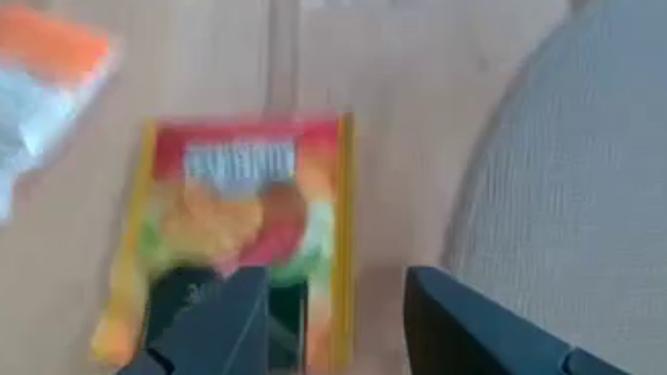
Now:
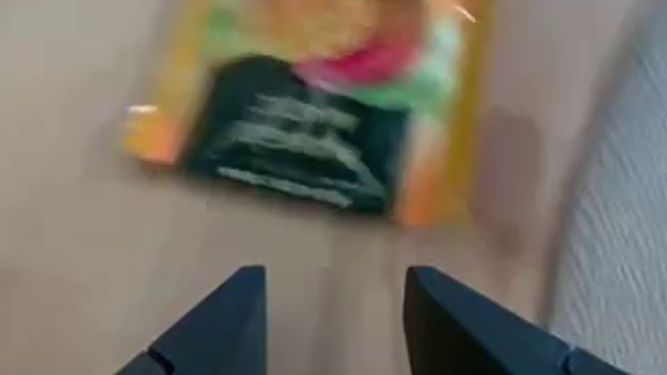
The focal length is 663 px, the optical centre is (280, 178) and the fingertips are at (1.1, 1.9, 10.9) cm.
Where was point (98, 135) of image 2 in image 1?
[73, 346]
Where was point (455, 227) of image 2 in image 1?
[348, 365]
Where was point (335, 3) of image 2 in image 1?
[234, 205]
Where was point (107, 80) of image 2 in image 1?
[72, 303]
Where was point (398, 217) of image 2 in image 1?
[306, 366]
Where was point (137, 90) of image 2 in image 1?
[98, 305]
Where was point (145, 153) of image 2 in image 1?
[111, 349]
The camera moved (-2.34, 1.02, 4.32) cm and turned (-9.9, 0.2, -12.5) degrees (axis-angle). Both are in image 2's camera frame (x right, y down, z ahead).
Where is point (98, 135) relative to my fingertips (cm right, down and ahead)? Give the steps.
Match in image 1: (73, 346)
Lens distortion: small
With the camera's turn undone = (73, 346) rotated by (9.9, -0.2, 12.5) degrees = (57, 182)
Parallax in y = 182 - 135 = 47 px
Pixels from centre = 182 - 178 = 4 px
Depth = (focal length * move down - pixels from centre * move ahead) / parallax = (663 * 1.02 - 4 * 4.32) / 47 = (676.26 - 17.28) / 47 = 658.98 / 47 = 14.0 cm
Right of the camera = (x - centre x) * depth / focal length = (98 - 280) * 14.0 / 663 = -3.8 cm
Down from the camera = (y - centre y) * depth / focal length = (135 - 178) * 14.0 / 663 = -0.9 cm
Offset = (right, down, depth) - fingertips = (-3.8, -0.9, 14.0) - (1.1, 1.9, 10.9) = (-4.9, -2.8, 3.1) cm
Would closing now pinch that exact spot? no
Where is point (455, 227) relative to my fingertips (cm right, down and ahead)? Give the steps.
Match in image 1: (348, 365)
Lens distortion: small
With the camera's turn undone = (348, 365) rotated by (9.9, -0.2, 12.5) degrees = (315, 256)
Parallax in x = 315 - 455 = -140 px
Pixels from centre = 315 - 280 = 35 px
Depth = (focal length * move right - pixels from centre * move ahead) / parallax = (663 * (-2.34) - 35 * 4.32) / (-140) = (-1551.42 - 151.2) / (-140) = -1702.62 / (-140) = 12.2 cm
Right of the camera = (x - centre x) * depth / focal length = (455 - 280) * 12.2 / 663 = 3.2 cm
Down from the camera = (y - centre y) * depth / focal length = (227 - 178) * 12.2 / 663 = 0.9 cm
Offset = (right, down, depth) - fingertips = (3.2, 0.9, 12.2) - (1.1, 1.9, 10.9) = (2.1, -1.0, 1.3) cm
Would closing now pinch that exact spot? maybe
